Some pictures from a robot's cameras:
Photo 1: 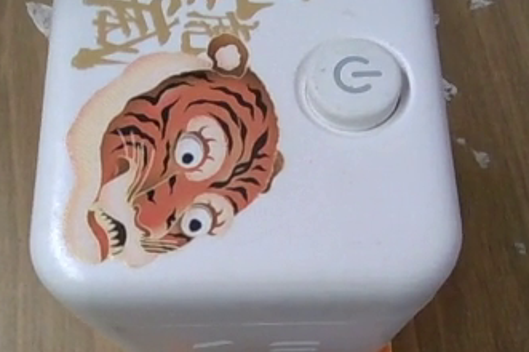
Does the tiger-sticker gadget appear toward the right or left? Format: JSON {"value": "left"}
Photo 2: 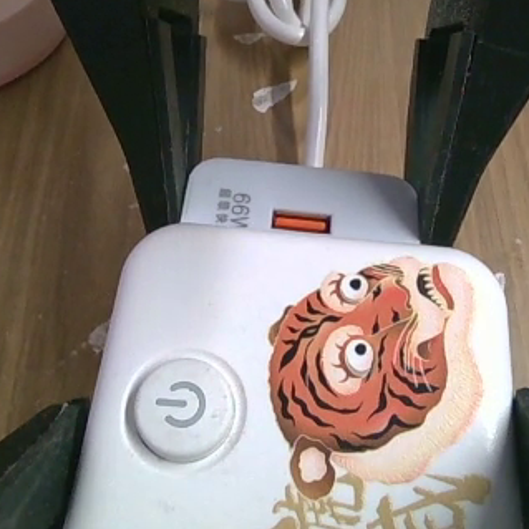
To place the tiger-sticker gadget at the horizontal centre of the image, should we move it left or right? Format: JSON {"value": "left"}
